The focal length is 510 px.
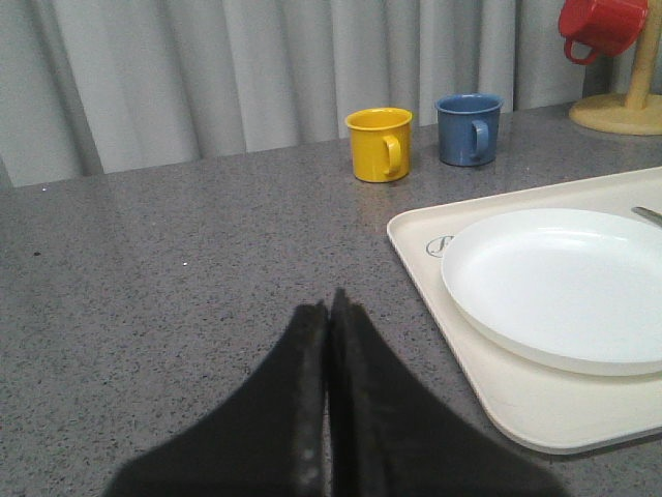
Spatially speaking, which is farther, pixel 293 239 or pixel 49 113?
pixel 49 113

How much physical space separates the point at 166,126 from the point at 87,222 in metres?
0.186

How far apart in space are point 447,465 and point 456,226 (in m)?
0.434

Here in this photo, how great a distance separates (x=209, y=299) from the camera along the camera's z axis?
0.419 m

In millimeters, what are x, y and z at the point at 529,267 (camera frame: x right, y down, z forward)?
(158, 34, 408)

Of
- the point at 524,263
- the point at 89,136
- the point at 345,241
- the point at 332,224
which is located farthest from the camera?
the point at 89,136

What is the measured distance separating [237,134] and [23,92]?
0.898 ft

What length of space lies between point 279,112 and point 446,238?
356mm

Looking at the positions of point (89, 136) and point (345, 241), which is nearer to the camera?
point (345, 241)

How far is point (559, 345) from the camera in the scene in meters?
0.330

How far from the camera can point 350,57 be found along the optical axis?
701 millimetres

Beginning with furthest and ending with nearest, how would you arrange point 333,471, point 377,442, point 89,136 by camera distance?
point 89,136 > point 333,471 > point 377,442

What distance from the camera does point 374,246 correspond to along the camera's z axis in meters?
0.467

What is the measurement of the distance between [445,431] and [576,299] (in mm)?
340

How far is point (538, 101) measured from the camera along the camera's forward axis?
78.5 centimetres

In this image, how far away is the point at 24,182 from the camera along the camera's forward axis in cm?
70.7

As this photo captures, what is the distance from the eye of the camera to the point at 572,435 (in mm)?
272

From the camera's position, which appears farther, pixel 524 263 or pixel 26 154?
pixel 26 154

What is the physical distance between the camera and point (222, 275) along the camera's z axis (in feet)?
1.479

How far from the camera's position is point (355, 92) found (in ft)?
2.379

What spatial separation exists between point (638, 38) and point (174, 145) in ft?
2.065

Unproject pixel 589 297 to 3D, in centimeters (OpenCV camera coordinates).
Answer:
(18.5, 5.2, 36.9)

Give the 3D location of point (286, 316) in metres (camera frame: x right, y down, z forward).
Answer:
(-0.035, 0.070, 0.390)
